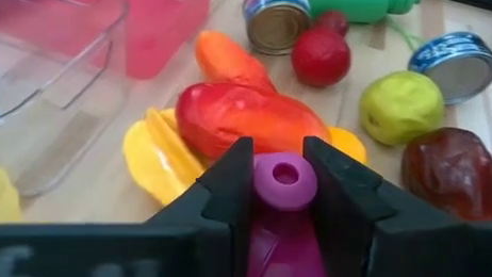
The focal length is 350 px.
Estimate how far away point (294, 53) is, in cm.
39.5
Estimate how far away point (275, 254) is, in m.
0.082
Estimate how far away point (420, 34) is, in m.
0.515
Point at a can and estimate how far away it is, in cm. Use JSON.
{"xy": [456, 60], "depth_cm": 35.9}
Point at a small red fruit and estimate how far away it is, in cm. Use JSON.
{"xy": [322, 52], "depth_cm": 37.2}
